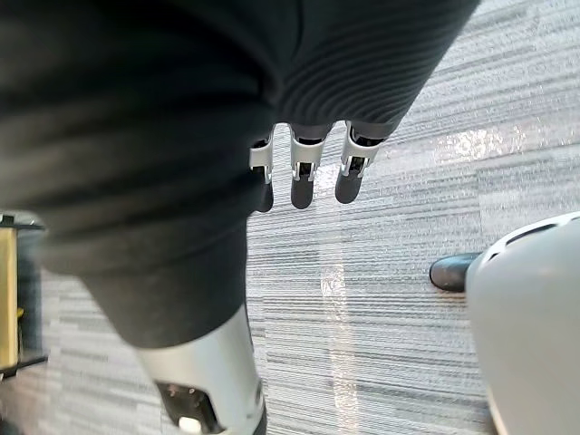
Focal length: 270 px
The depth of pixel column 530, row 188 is 471 millimetres.
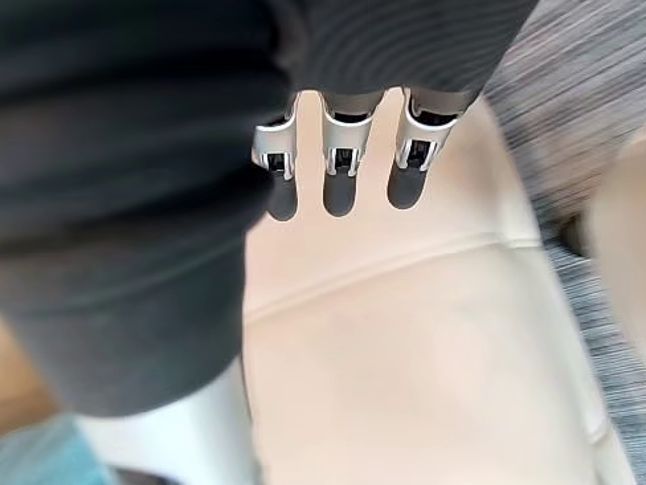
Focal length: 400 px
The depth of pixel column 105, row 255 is 53 millimetres.
